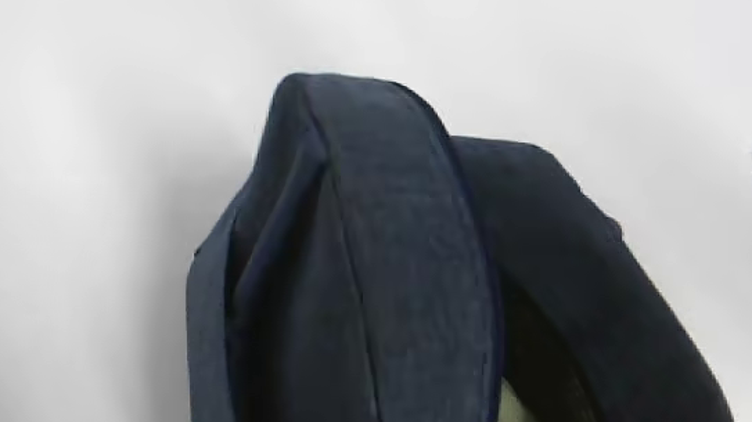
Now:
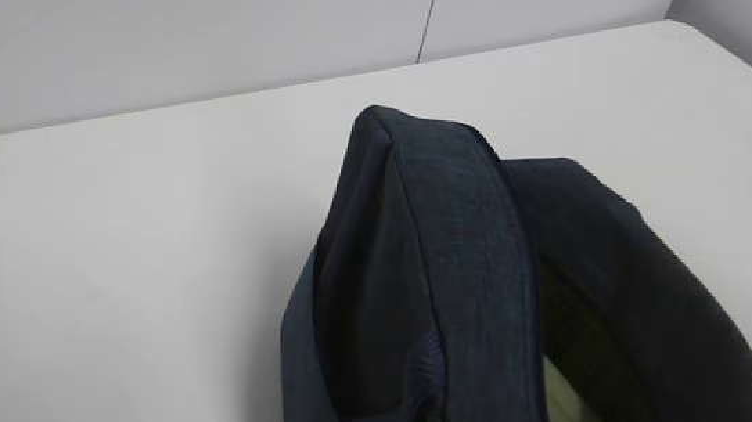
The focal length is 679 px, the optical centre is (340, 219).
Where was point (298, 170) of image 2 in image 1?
[204, 87]
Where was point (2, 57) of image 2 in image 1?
out of view
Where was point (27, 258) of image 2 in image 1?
out of view
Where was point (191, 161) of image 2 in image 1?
[72, 72]
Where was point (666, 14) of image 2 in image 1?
out of view
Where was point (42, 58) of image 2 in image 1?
out of view
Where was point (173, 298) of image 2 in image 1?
[64, 260]
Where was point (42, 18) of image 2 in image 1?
out of view
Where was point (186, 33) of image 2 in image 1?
out of view
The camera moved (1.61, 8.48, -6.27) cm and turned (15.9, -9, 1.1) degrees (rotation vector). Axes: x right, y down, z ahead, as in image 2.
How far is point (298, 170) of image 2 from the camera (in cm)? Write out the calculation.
Match in image 1: (204, 87)
Lens distortion: small
With the camera's turn undone = (204, 87) rotated by (-15.9, 9, -1.1) degrees = (314, 280)
Disparity in y = 280 - 170 = 110 px
Pixels from centre = 280 - 219 = 61 px
Depth = (focal length × move down - pixels from centre × move ahead) / disparity = (679 × 8.48 - 61 × (-6.27)) / 110 = (5757.92 - (-382.47)) / 110 = 6140.39 / 110 = 55.8 cm
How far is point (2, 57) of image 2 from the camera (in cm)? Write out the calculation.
Match in image 1: out of view, so can't triangulate
Depth by eye ≈ 52.3 cm
